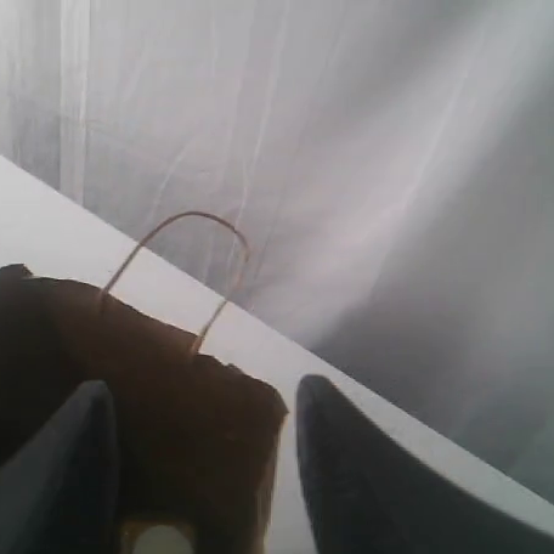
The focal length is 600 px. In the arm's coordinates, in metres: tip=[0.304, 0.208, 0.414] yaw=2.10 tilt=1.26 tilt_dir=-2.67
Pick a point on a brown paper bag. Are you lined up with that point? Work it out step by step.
Brown paper bag: at (159, 352)
Going straight down, the gripper lands: below the picture
Offset right in the picture ≈ 0.011 m
Offset up in the picture ≈ 0.175 m
Picture right, in the arm's axes = (cos(yaw), sin(yaw)) = (cos(2.10), sin(2.10)) = (-0.505, 0.863)
Picture up, in the arm's axes = (-sin(yaw), cos(yaw)) = (-0.863, -0.505)
Move = offset right × picture right + offset up × picture up = 0.011 × (-0.505, 0.863) + 0.175 × (-0.863, -0.505) = (-0.157, -0.079) m
Target = tip + move = (0.304, 0.208) + (-0.157, -0.079) = (0.147, 0.129) m
Length of the move = √((-0.157)² + (-0.079)²) = 0.176 m
Lined up (within 0.02 m)? 0.176 ≥ 0.02, so no
